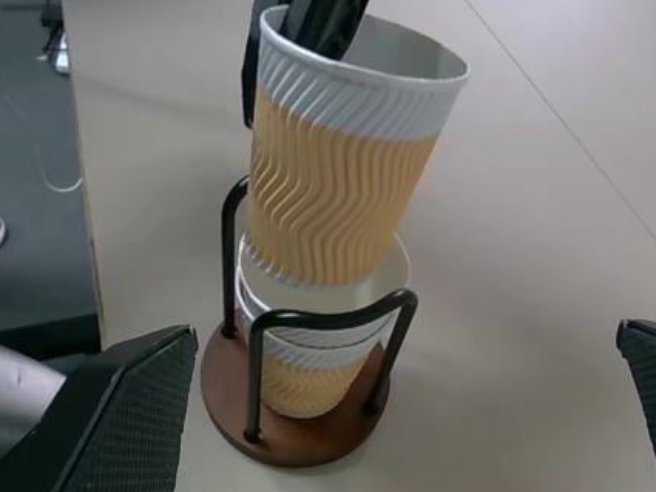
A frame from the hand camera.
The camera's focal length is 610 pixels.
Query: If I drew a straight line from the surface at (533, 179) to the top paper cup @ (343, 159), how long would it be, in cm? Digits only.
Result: 33.1
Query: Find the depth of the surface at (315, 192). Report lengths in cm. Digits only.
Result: 20.5
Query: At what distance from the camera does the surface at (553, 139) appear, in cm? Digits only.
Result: 52.0
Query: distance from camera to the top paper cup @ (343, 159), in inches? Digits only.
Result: 7.6
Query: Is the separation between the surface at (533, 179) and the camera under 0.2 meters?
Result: nope
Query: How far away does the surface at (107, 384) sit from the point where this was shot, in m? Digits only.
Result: 0.074
